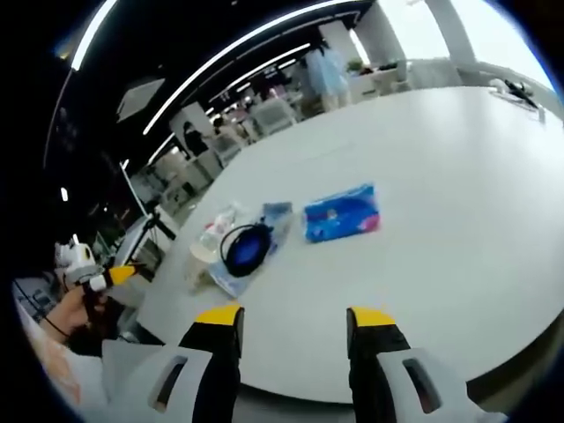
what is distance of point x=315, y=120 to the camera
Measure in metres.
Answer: 0.921
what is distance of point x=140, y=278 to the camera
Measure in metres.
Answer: 1.310
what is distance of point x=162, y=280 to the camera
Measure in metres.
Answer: 0.481
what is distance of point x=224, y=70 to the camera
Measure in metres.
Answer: 3.743
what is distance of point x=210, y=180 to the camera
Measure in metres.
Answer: 3.680
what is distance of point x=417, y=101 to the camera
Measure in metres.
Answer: 0.568
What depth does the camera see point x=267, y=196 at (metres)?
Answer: 0.513
